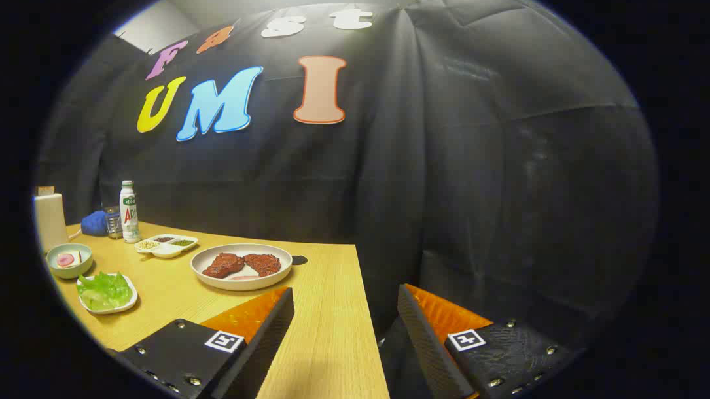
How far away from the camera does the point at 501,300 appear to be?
0.493m

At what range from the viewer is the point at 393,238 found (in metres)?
0.694

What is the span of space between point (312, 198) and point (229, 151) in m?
0.399

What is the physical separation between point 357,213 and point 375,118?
36.2 centimetres

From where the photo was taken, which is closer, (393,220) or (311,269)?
(311,269)

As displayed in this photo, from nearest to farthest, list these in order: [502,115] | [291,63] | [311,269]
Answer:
[311,269] → [502,115] → [291,63]

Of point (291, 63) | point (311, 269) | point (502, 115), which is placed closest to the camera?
point (311, 269)

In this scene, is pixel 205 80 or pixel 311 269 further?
pixel 205 80

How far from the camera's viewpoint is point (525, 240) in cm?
52.2

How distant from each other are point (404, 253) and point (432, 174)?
0.314 meters

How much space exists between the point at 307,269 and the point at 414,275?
460 millimetres

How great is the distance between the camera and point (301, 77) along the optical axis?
0.647m

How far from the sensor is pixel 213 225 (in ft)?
2.382

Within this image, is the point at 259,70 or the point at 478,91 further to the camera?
the point at 259,70

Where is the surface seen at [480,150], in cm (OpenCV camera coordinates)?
(40.0, -18.2, 58.3)

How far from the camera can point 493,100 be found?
20.83 inches

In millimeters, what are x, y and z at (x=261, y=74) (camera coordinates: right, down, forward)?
(-370, -577, 660)

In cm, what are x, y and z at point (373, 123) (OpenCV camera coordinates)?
(6.1, -27.7, 63.9)

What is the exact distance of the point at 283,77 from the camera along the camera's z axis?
2.144ft

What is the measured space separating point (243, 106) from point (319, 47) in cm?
40.1

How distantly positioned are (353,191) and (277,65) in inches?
25.90

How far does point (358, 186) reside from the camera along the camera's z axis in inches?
27.78

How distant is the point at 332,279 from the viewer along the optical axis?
1.170 feet
